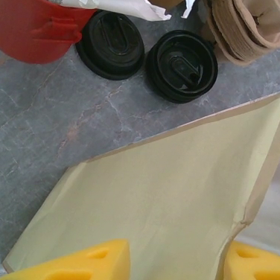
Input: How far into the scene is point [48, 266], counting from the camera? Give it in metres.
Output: about 0.073 metres
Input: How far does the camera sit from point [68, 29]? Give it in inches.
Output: about 9.9 inches
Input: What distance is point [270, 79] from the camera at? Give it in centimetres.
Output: about 52.9 centimetres
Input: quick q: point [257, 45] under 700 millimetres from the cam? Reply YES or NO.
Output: YES
